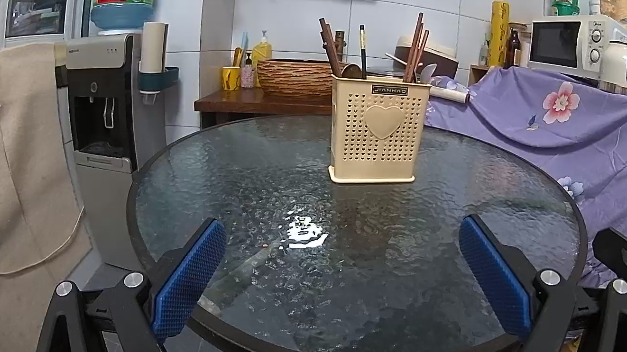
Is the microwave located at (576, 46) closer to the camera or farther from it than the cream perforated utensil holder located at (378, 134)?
farther
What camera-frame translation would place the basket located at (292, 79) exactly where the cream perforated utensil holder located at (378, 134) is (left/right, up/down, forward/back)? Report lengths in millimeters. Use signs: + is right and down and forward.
[234, 198, -601]
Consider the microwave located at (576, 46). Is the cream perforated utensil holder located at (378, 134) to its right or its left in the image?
left
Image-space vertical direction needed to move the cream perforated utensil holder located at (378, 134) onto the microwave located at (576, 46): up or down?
up
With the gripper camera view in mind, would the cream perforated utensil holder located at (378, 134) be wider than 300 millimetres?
no
